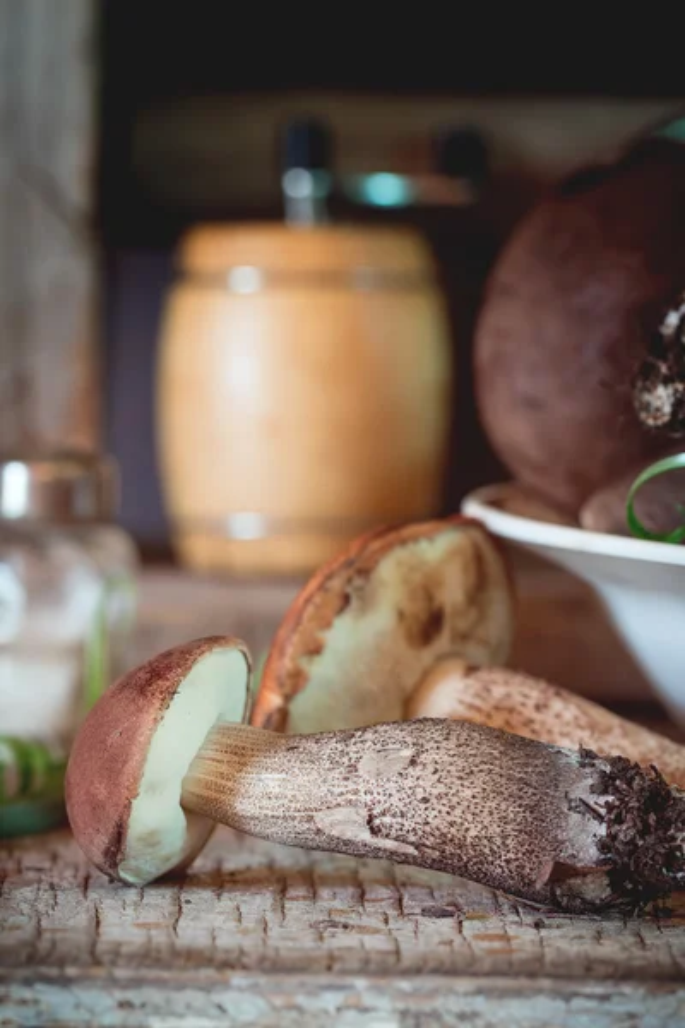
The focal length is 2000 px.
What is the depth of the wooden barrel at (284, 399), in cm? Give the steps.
Opposite edges: (304, 224), (302, 575)
Actual span ≈ 11.6 cm
Span in pixels = sqrt((304 - 302)^2 + (575 - 224)^2) = 351 px
Distance = focal length * actual span / span in pixels = 2000 * 11.6 / 351 = 66.1 cm
